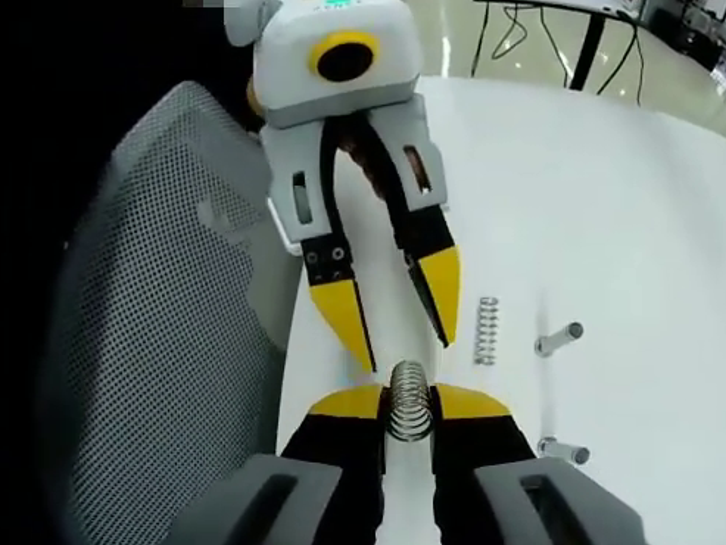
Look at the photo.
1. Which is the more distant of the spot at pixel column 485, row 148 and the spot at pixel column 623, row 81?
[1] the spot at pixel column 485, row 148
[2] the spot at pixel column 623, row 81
2
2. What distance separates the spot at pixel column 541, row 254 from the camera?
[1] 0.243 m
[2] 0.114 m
1
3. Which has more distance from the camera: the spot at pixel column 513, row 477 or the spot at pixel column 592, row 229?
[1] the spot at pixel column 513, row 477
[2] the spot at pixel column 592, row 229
2
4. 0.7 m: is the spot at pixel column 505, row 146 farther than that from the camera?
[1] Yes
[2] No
2
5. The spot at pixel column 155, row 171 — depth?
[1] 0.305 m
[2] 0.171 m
2
